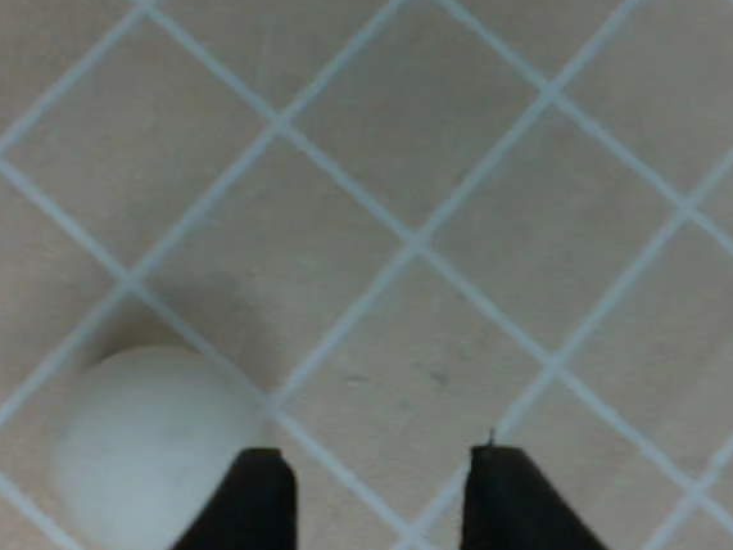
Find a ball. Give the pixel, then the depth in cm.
(144, 442), 21 cm
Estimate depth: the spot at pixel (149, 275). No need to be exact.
about 24 cm
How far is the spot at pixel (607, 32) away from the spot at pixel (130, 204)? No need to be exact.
about 11 cm
